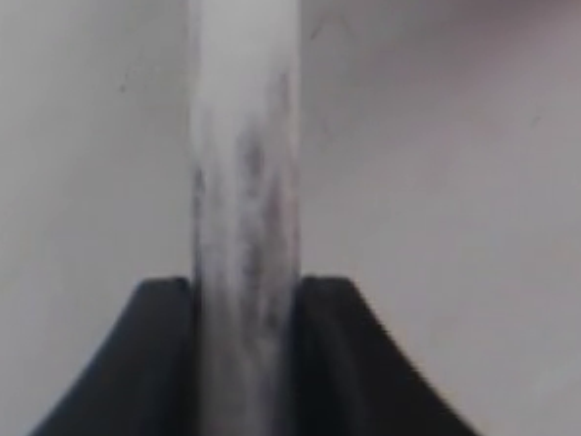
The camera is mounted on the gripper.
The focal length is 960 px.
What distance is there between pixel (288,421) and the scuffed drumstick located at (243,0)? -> 4.7 cm
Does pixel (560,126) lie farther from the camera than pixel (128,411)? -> yes
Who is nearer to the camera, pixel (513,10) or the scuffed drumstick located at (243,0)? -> the scuffed drumstick located at (243,0)
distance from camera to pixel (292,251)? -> 11.0 cm
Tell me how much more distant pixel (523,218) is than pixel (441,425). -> 17.3 cm
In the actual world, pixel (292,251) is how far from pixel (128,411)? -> 3.0 cm
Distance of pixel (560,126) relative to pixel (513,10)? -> 3.2 cm
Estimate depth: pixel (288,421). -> 11.1 cm
